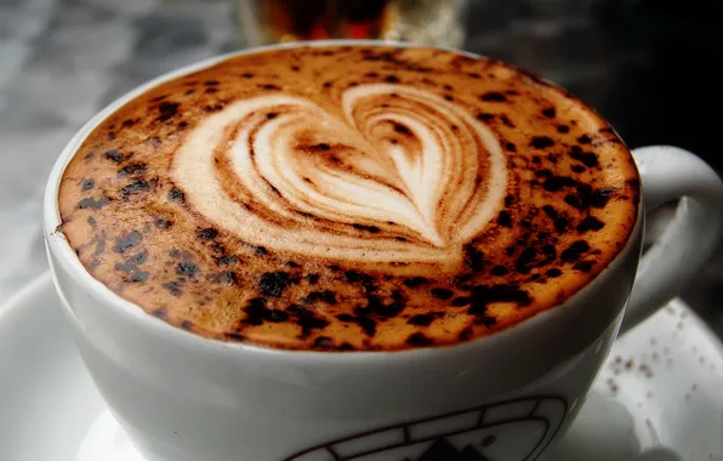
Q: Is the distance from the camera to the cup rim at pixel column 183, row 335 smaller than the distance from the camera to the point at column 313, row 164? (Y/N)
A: Y
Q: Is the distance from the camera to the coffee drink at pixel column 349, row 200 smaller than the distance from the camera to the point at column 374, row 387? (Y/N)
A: N
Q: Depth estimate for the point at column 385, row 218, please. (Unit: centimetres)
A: 21.1 centimetres
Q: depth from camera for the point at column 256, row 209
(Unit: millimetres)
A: 209 millimetres
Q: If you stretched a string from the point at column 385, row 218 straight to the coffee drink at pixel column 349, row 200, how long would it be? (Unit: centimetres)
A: 0.7 centimetres
